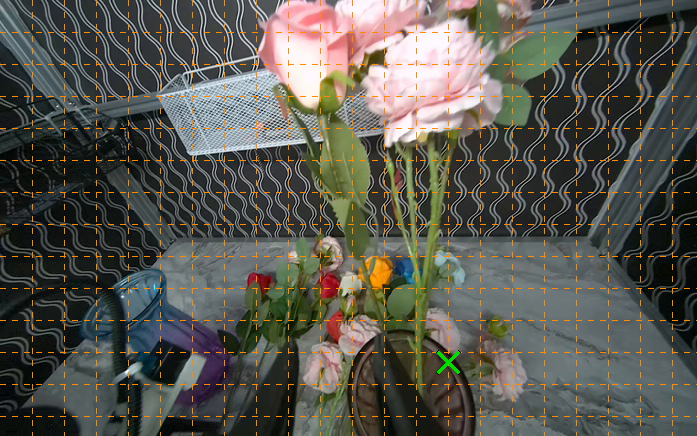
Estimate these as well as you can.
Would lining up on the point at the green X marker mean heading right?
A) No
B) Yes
B
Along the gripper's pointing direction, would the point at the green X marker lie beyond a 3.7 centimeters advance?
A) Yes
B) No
A
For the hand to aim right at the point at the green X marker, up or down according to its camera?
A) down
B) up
A
